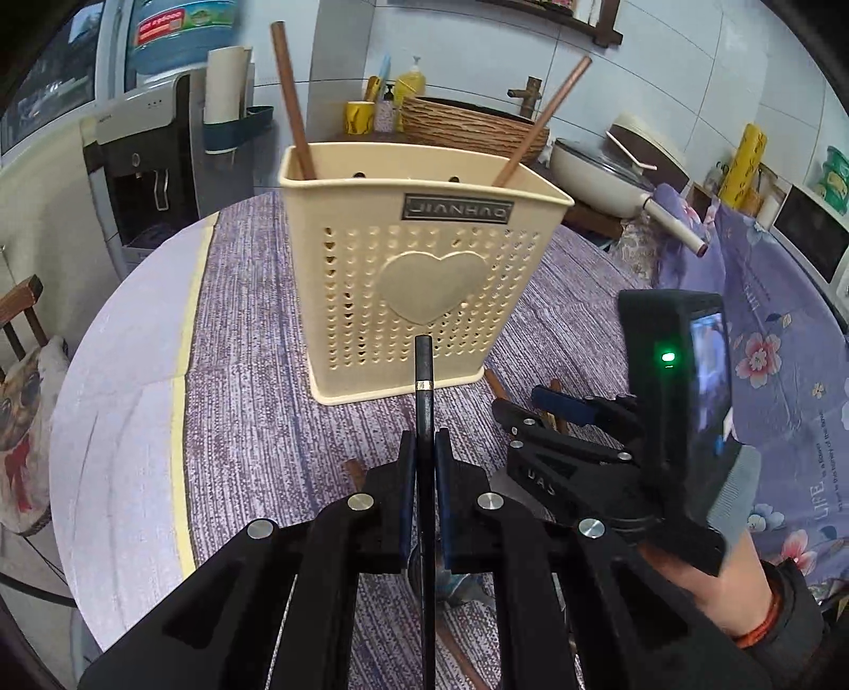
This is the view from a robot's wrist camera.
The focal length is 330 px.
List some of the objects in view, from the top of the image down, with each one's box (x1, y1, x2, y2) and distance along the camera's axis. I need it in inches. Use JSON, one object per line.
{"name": "yellow soap bottle", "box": [394, 56, 426, 132], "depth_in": 28.9}
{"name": "brown wooden chopstick", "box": [492, 56, 592, 187], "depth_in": 7.1}
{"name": "woven basket", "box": [401, 98, 549, 164], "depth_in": 22.2}
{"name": "yellow cup", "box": [345, 101, 375, 135], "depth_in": 29.4}
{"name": "white frying pan", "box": [549, 134, 708, 257], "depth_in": 22.1}
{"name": "cream plastic basket", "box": [279, 143, 574, 405], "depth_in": 5.3}
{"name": "brown wooden chopstick", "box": [343, 459, 366, 491], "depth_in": 7.4}

